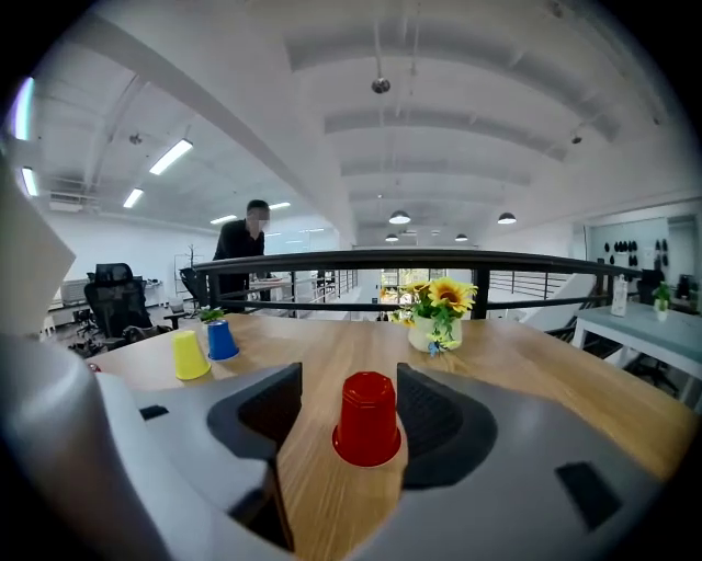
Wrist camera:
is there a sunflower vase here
yes
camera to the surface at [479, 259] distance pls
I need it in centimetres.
About 57.9 cm from the camera.
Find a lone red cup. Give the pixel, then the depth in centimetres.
[368, 419], 11.5 cm
